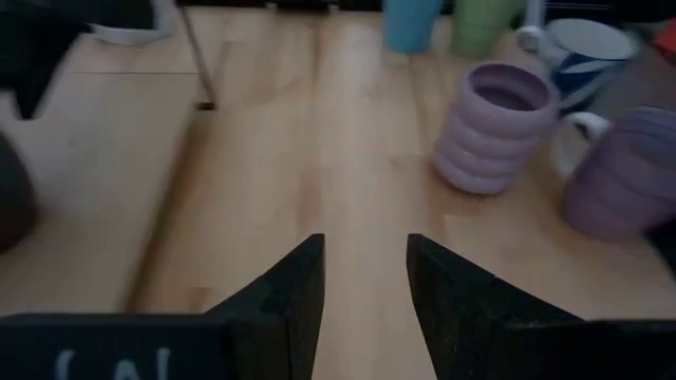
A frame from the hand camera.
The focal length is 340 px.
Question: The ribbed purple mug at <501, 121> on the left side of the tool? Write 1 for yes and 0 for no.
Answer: 0

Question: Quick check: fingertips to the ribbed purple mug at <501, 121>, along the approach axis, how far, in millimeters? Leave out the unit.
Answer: 187

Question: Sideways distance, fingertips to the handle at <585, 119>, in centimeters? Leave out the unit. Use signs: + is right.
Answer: +21.1

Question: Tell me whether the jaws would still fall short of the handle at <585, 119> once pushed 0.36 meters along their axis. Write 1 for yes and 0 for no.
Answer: 0

